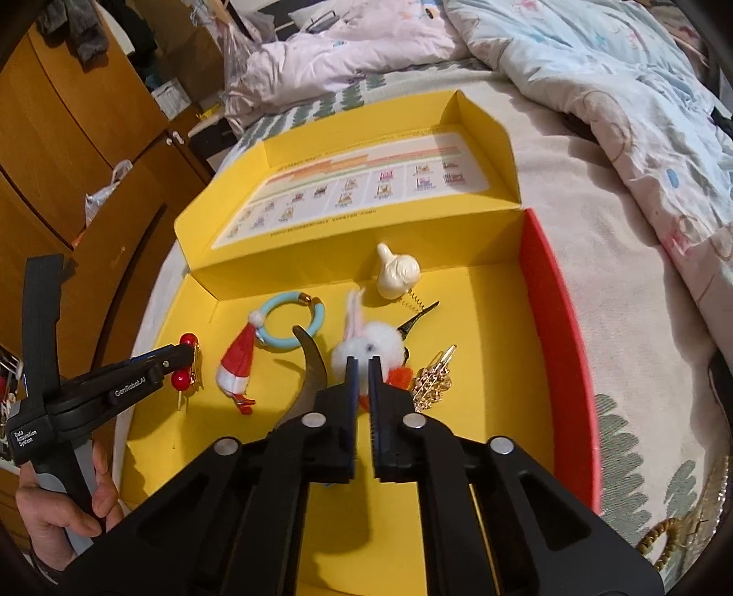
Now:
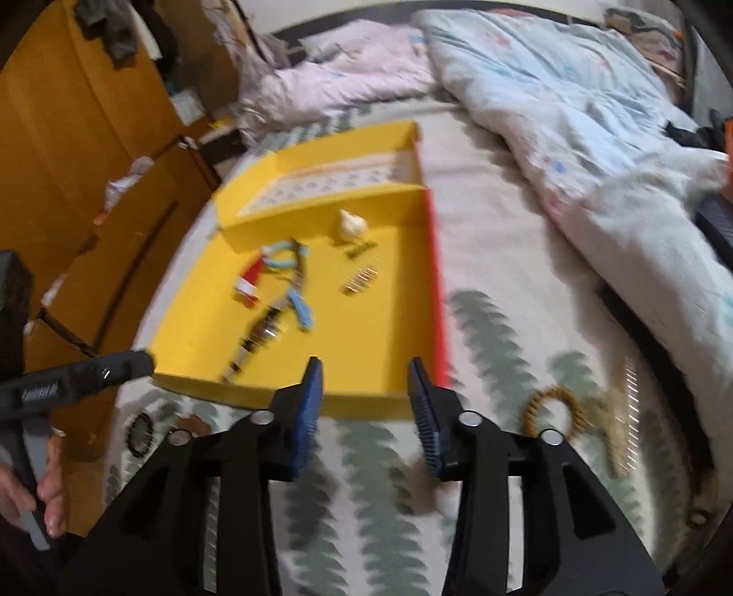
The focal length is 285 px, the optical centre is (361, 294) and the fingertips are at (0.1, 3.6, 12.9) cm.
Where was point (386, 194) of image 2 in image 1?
[456, 216]
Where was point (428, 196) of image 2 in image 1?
[532, 222]
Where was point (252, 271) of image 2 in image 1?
[237, 352]
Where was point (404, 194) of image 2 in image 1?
[487, 217]
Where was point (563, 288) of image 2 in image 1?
[688, 372]
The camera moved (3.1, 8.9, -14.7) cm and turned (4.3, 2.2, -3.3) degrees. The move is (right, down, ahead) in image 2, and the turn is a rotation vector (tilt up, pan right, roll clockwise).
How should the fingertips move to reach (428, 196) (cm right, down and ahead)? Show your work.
Same point in image 1: (532, 222)
Lens distortion: too large to triangulate
Estimated depth ≈ 30.3 cm
Right of the camera ≈ 7.5 cm
Down from the camera ≈ -11.1 cm
Offset = (right, down, depth) − fingertips = (7.5, -11.1, 30.3) − (0.1, 3.6, 12.9) = (7.4, -14.7, 17.4) cm
Would the fingertips close on that exact spot? no
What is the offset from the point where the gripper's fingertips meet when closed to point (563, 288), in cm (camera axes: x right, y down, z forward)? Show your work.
Same point in image 1: (688, 372)
Lens distortion: too large to triangulate
Estimated depth ≈ 25.0 cm
Right of the camera ≈ 21.7 cm
Down from the camera ≈ -0.6 cm
Offset = (right, down, depth) − fingertips = (21.7, -0.6, 25.0) − (0.1, 3.6, 12.9) = (21.6, -4.2, 12.1) cm
Would the fingertips close on that exact spot? no
